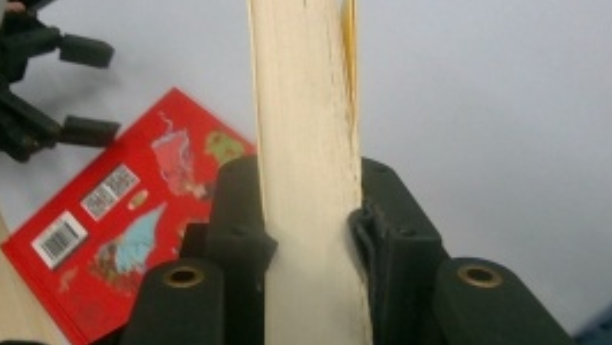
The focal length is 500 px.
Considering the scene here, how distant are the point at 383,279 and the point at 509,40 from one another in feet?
1.151

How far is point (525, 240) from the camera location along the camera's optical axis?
31.1 centimetres

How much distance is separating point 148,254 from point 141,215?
1.17 inches

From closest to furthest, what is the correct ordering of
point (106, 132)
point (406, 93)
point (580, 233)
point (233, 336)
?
point (233, 336) → point (580, 233) → point (106, 132) → point (406, 93)

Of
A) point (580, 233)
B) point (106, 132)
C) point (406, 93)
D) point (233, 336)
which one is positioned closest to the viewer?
point (233, 336)

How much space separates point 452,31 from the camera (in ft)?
1.284

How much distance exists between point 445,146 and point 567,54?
4.53 inches

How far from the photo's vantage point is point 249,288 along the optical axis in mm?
76

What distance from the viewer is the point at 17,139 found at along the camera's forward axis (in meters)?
0.303

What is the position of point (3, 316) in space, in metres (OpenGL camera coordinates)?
(-0.221, -0.106, -0.346)

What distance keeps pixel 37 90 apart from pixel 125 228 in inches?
6.99

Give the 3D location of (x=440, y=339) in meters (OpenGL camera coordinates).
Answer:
(0.019, -0.024, -0.074)

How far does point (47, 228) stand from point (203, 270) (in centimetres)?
32.0

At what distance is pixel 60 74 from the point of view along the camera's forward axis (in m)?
0.421

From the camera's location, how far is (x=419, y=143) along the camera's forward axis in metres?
0.349

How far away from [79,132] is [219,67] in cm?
12.5

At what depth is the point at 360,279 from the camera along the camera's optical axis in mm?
85

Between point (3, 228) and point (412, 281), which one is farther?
point (3, 228)

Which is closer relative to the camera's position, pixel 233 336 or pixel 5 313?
pixel 233 336

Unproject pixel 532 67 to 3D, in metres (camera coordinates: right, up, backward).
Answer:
(0.158, 0.074, -0.368)

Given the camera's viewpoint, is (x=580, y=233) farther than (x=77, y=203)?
No

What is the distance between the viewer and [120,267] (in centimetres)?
32.0

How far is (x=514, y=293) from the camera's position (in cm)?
7.0
